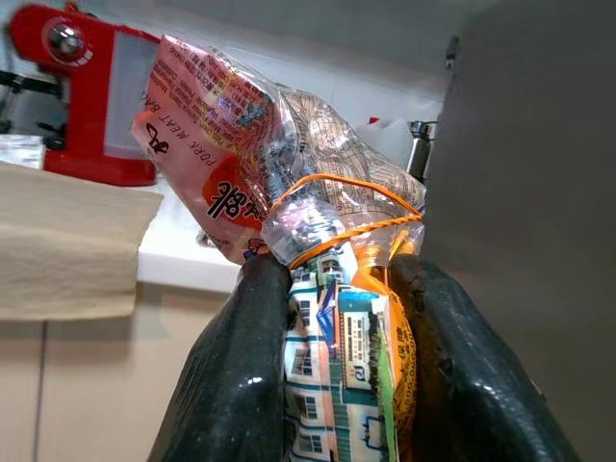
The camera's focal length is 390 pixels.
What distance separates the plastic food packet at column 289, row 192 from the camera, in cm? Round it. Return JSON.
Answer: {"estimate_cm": 9}
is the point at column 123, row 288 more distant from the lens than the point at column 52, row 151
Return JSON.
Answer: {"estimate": false}
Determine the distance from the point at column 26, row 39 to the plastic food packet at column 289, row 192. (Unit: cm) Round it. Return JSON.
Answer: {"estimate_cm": 76}
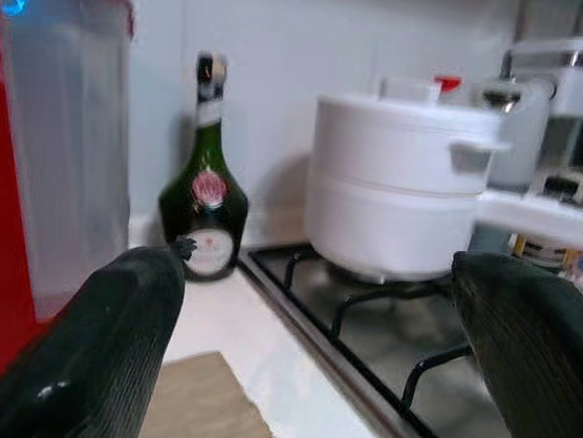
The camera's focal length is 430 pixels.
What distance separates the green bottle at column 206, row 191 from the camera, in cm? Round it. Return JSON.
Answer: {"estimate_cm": 44}
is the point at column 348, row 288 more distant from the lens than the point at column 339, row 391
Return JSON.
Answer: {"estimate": true}
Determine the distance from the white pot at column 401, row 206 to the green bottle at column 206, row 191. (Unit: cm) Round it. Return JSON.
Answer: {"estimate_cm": 20}
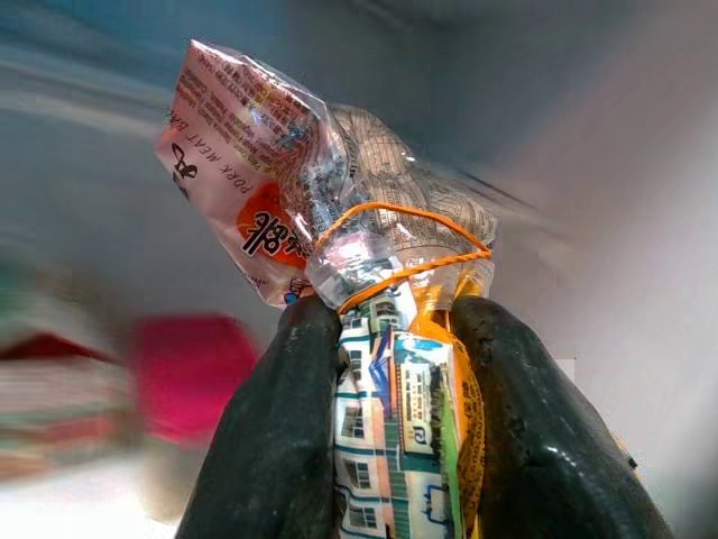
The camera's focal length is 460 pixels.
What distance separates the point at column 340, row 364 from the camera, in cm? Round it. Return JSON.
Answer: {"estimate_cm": 7}
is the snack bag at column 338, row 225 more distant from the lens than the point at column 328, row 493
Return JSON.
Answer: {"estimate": true}
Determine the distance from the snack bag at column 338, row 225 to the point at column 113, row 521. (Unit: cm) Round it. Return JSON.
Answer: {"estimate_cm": 20}
